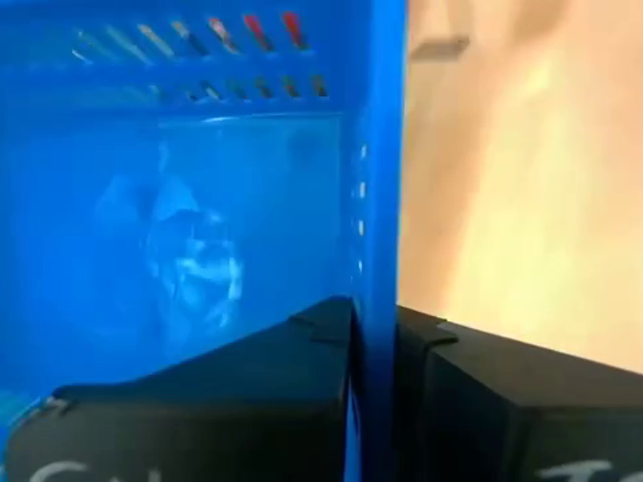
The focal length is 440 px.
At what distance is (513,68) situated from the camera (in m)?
0.422

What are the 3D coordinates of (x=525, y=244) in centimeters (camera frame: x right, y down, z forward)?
(17.3, 0.3, 37.0)

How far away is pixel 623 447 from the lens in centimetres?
3.6

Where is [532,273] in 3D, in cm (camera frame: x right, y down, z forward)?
(17.4, 2.7, 36.1)

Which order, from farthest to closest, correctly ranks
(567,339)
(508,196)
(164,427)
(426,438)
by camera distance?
1. (508,196)
2. (567,339)
3. (426,438)
4. (164,427)

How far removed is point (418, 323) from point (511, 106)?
1.286ft

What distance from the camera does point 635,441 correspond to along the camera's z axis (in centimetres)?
3.6

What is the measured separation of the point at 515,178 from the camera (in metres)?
0.390

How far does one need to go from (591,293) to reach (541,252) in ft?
0.157

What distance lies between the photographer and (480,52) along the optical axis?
17.39 inches

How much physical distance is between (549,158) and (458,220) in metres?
0.093

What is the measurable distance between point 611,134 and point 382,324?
1.265 feet

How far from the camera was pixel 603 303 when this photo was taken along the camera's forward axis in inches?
13.16

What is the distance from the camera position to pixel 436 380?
2.52 inches

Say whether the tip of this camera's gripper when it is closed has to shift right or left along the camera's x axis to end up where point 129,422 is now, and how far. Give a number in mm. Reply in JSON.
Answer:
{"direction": "left", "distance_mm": 23}

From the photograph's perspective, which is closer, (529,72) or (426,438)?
(426,438)

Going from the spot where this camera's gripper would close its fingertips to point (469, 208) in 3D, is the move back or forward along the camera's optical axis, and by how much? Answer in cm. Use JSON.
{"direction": "forward", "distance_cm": 29.0}

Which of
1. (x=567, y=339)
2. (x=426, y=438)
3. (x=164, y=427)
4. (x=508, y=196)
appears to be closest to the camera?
(x=164, y=427)

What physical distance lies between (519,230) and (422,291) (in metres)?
0.097

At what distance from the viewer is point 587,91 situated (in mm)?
387

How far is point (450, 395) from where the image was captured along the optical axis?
0.059m

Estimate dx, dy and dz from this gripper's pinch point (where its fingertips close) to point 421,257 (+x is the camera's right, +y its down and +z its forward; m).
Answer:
(0.084, -0.005, 0.294)

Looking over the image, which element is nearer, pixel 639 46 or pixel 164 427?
pixel 164 427

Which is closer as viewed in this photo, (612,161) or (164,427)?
(164,427)

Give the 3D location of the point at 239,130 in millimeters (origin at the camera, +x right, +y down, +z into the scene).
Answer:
(-42, -57, 222)

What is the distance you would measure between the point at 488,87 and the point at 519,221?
142 mm

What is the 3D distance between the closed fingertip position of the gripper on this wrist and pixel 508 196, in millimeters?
326
